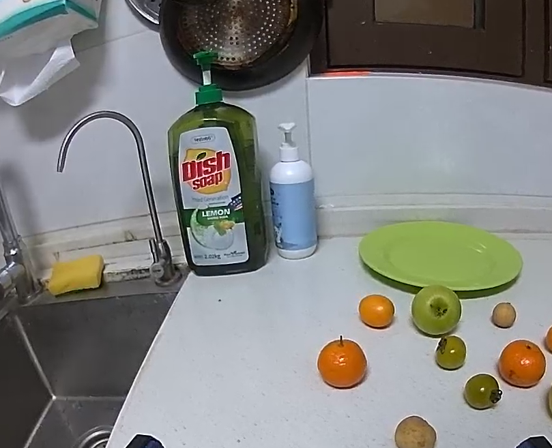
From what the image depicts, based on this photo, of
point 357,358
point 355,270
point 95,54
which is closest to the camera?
point 357,358

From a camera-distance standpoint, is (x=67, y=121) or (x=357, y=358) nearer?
(x=357, y=358)

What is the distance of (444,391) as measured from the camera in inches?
12.15

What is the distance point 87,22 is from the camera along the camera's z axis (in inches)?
20.59

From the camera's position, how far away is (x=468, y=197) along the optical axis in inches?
24.97

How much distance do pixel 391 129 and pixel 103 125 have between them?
1.484ft

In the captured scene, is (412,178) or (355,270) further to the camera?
(412,178)

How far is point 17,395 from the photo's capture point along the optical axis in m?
0.573

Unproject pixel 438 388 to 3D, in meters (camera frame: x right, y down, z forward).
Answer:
(0.136, 0.136, 0.313)

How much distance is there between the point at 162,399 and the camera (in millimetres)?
341

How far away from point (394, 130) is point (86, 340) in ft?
1.919

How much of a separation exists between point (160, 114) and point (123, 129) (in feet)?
0.221

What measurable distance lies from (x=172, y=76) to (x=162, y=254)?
26.9 centimetres

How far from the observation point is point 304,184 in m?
0.557

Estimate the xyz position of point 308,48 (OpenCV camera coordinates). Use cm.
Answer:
(3.8, -25.7, 56.8)

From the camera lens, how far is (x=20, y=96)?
556 mm

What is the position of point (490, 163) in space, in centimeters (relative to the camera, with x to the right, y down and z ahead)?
(33.9, -11.3, 61.3)

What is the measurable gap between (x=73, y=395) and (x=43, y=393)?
60 millimetres

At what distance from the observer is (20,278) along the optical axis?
615mm

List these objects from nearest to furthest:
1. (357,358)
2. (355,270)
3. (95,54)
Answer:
(357,358) < (355,270) < (95,54)

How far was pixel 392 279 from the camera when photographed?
0.470m

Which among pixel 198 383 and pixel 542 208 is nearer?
pixel 198 383

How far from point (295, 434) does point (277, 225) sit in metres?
0.335
